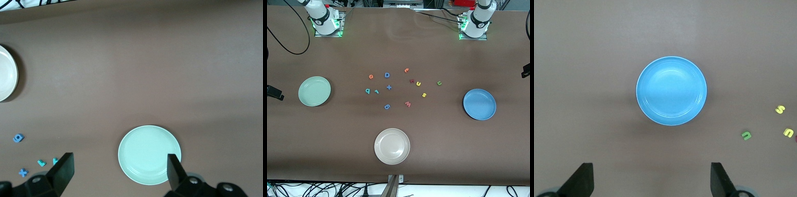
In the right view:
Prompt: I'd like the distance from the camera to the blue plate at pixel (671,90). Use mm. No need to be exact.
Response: About 576mm

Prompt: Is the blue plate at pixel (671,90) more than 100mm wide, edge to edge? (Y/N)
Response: Y

